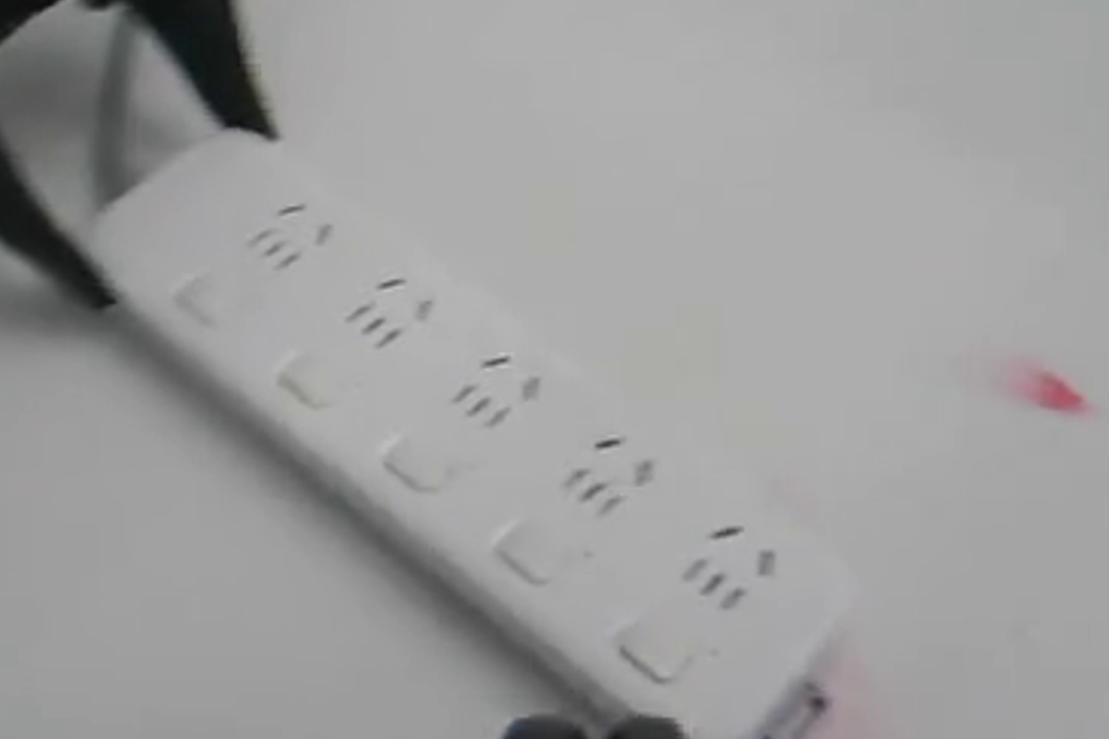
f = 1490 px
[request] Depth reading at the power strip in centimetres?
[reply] The camera is separated from the power strip by 39.9 cm.
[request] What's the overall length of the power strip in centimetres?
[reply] Measured end to end, the power strip is approximately 25.7 cm.
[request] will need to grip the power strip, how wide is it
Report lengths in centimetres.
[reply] From the image, the width of the power strip is estimated at 6.8 cm.
